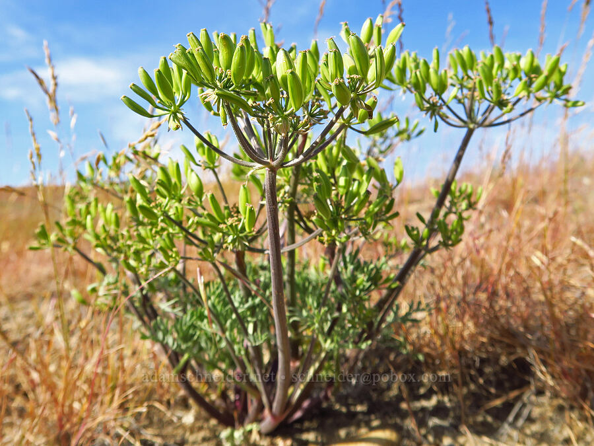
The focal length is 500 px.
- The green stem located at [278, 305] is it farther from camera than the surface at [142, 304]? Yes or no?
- no
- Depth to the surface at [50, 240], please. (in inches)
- 8.1 in
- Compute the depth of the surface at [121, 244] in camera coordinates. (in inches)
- 7.7 in
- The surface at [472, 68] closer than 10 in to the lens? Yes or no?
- yes
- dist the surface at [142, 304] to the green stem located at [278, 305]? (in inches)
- 3.0 in
